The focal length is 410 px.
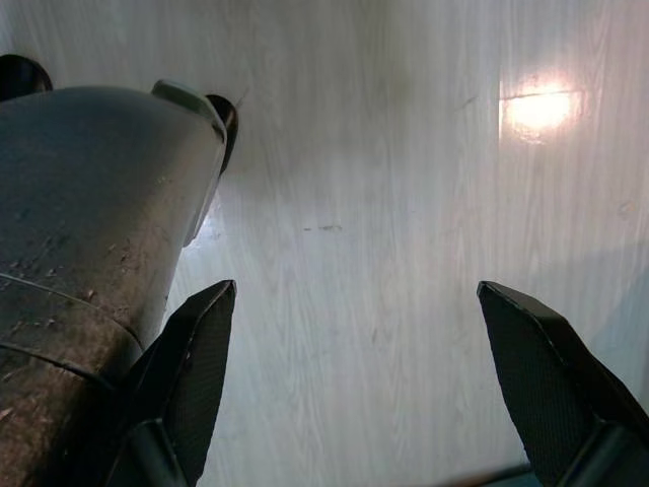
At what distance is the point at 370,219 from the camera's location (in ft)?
2.044

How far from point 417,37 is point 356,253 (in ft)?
1.034

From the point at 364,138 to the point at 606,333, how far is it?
0.603 m

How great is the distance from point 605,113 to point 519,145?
0.141m

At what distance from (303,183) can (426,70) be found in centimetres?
22.9

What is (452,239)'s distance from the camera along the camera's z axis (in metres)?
0.655

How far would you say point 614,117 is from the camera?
2.041ft

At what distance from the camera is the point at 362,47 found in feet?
1.777

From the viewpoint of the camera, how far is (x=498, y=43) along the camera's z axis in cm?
56.4

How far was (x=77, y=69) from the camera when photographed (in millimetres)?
510

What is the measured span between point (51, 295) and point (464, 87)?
23.60 inches

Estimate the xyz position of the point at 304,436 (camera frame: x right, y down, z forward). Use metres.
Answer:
(-0.036, 0.360, 0.744)

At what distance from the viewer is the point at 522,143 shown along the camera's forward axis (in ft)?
2.025

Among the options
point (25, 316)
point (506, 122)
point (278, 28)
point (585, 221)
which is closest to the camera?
point (25, 316)

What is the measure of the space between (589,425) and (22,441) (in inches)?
3.72

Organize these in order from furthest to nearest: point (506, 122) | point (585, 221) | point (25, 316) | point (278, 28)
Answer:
1. point (585, 221)
2. point (506, 122)
3. point (278, 28)
4. point (25, 316)

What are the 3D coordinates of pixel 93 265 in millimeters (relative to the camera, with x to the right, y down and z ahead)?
(-50, 6, 89)

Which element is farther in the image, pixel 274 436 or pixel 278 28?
pixel 274 436

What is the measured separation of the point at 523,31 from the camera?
1.857 feet

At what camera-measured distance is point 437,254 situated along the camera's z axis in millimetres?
660

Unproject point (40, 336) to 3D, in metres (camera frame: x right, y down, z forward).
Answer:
(-0.052, 0.018, 0.074)

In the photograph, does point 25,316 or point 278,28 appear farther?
point 278,28

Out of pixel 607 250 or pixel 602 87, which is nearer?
pixel 602 87
